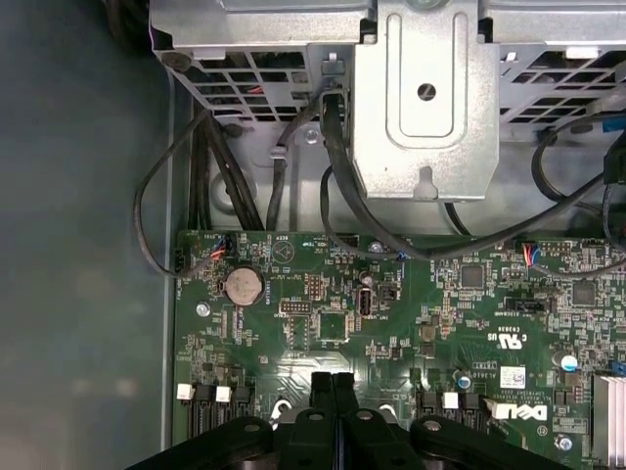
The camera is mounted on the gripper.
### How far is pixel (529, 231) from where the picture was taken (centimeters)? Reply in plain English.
From where the picture was taken, pixel (529, 231) is about 21.2 cm away.

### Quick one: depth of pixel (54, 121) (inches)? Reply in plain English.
The z-distance from the camera to pixel (54, 121) is 4.8 in.

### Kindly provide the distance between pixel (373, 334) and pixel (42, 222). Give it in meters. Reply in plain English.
The straight-line distance between pixel (373, 334) and pixel (42, 222) is 0.158 m.

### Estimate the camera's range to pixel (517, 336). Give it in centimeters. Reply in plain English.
Along the camera's viewing axis, pixel (517, 336) is 20.5 cm out.

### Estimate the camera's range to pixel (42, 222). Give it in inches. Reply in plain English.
The depth of pixel (42, 222) is 4.6 in.

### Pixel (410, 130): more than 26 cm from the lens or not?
No

